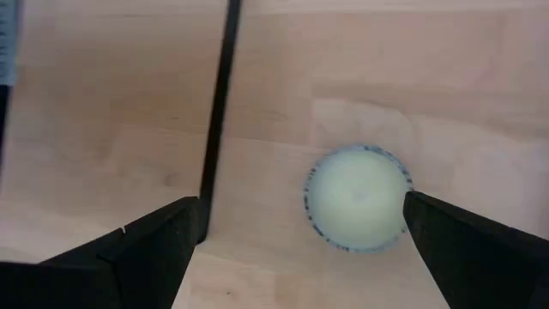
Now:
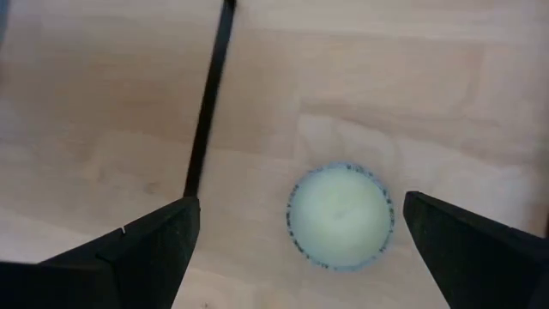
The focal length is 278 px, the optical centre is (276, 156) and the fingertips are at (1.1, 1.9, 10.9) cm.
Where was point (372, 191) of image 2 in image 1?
[391, 172]
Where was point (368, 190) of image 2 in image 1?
[387, 171]
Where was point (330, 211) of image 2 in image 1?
[349, 194]
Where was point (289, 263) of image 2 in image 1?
[309, 248]
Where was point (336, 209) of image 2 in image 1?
[355, 192]
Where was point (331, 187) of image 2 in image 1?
[349, 170]
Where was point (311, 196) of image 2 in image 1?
[329, 179]
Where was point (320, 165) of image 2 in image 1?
[336, 147]
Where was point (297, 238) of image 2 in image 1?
[316, 222]
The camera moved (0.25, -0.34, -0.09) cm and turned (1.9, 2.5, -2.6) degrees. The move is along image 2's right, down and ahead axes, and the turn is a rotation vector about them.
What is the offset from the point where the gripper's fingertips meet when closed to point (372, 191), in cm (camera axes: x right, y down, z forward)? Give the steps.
Match in image 1: (391, 172)
Lens distortion: small
Corrected for the turn = (391, 172) rotated by (-1.9, -2.5, 2.6) degrees = (376, 186)
Parallax in y = 186 − 191 = -5 px, too small to triangulate
Estimated depth ≈ 15.6 cm
Right of the camera = (x − centre x) × depth ÷ focal length = (372 − 276) × 15.6 ÷ 278 = 5.4 cm
Down from the camera = (y − centre y) × depth ÷ focal length = (191 − 156) × 15.6 ÷ 278 = 2.0 cm
Offset = (right, down, depth) − fingertips = (5.4, 2.0, 15.6) − (1.1, 1.9, 10.9) = (4.3, 0.1, 4.7) cm
Is that point where the fingertips would close? no
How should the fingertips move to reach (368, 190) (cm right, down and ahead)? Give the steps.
Match in image 1: (387, 171)
Lens distortion: small
Corrected for the turn = (387, 171) rotated by (-1.9, -2.5, 2.6) degrees = (372, 185)
Parallax in y = 185 − 190 = -5 px, too small to triangulate
Estimated depth ≈ 15.7 cm
Right of the camera = (x − centre x) × depth ÷ focal length = (368 − 276) × 15.7 ÷ 278 = 5.2 cm
Down from the camera = (y − centre y) × depth ÷ focal length = (190 − 156) × 15.7 ÷ 278 = 1.9 cm
Offset = (right, down, depth) − fingertips = (5.2, 1.9, 15.7) − (1.1, 1.9, 10.9) = (4.1, 0.0, 4.8) cm
Is that point where the fingertips would close? no
